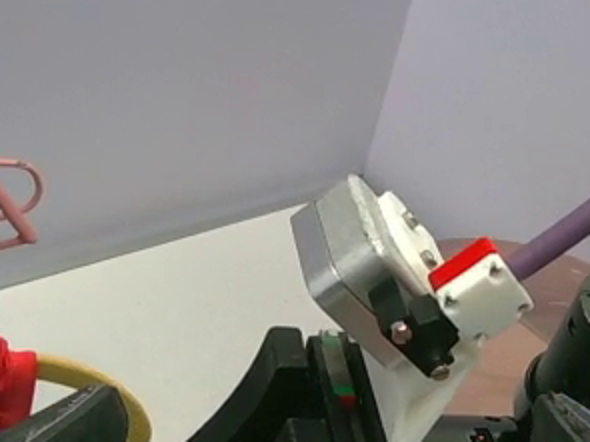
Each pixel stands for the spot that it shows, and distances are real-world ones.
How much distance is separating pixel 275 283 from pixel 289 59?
30.3 cm

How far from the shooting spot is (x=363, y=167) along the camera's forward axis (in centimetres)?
134.8

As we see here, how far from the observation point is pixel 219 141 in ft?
3.602

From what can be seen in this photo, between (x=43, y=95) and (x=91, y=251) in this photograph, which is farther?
(x=91, y=251)

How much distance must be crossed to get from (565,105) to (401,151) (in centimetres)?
31.4

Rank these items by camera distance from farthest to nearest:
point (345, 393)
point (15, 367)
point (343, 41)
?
1. point (343, 41)
2. point (15, 367)
3. point (345, 393)

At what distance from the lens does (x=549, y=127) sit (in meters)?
1.047

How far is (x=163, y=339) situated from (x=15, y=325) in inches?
6.39

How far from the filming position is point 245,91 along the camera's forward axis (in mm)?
1076

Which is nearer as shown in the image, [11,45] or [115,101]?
[11,45]

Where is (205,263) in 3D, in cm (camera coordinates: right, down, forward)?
(-11.8, 5.7, 105.2)

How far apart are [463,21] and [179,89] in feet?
1.354

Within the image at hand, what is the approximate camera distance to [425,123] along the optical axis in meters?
1.222

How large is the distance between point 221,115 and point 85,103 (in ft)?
0.663

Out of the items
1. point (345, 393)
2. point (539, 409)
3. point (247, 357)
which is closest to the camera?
point (539, 409)

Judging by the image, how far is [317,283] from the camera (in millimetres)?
199

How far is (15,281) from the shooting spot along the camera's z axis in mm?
963

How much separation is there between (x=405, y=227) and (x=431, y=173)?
104.0 cm

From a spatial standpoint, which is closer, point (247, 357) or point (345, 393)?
point (345, 393)

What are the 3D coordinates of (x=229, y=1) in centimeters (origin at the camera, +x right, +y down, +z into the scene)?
(-7.6, -25.8, 97.6)

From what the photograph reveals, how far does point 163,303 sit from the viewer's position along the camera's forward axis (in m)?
0.970

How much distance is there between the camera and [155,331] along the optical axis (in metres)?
0.924

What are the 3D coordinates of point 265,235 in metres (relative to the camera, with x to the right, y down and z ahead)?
(-0.041, 0.022, 1.132)
